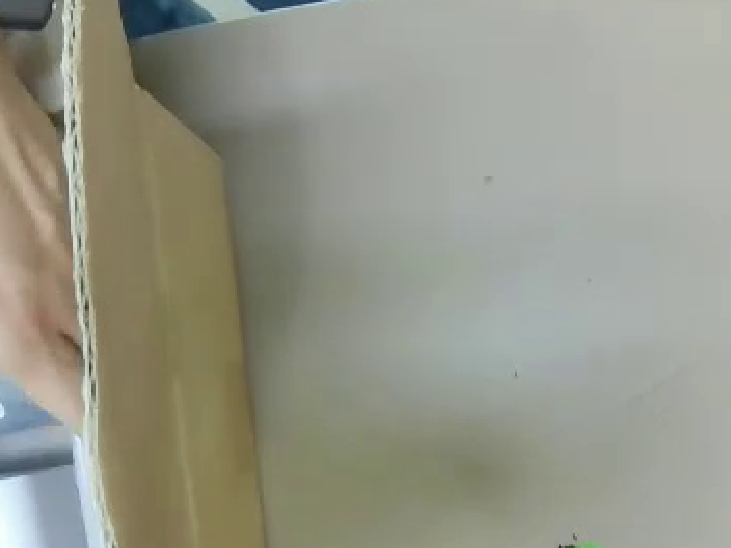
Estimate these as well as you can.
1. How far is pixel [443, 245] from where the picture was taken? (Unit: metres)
0.322
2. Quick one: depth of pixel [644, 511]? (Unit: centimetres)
30.5
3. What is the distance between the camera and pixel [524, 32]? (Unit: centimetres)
32.9
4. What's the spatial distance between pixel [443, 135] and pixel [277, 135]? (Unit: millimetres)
74
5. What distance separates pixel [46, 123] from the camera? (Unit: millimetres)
222
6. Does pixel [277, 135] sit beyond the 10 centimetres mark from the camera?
yes
